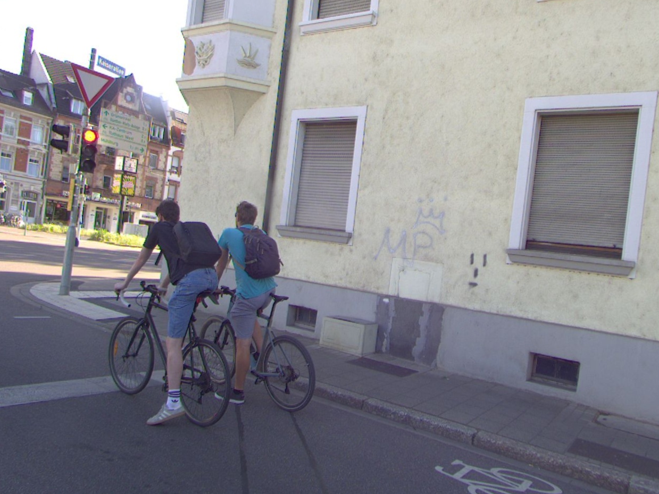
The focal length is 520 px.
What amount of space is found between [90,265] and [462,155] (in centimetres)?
1508

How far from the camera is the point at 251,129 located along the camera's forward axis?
380 inches

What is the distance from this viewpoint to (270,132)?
9.39 m

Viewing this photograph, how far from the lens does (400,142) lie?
7.73m

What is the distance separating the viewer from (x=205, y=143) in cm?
1039

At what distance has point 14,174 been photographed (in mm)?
55478

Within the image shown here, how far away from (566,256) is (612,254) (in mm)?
562

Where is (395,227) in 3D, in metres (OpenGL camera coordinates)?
(1.00, 0.28, -7.70)

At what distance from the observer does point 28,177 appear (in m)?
56.6

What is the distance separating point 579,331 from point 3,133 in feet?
200

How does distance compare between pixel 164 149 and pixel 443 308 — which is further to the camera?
pixel 164 149

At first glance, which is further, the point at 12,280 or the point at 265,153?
the point at 12,280

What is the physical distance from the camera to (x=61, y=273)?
598 inches

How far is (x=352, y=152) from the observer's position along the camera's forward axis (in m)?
8.47

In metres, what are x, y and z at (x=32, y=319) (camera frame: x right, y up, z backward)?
(-4.33, -1.04, -8.19)

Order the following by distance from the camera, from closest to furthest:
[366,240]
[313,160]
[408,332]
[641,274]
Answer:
[641,274], [408,332], [366,240], [313,160]

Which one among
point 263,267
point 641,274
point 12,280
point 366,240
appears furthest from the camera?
point 12,280

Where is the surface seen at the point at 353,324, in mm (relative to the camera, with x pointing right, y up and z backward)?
(363, -1059, -7430)

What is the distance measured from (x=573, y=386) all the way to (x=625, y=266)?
11.3 ft

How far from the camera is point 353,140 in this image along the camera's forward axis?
849cm

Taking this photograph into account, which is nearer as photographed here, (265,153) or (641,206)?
(641,206)

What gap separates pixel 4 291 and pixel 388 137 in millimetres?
7833

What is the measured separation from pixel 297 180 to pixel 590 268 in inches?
195
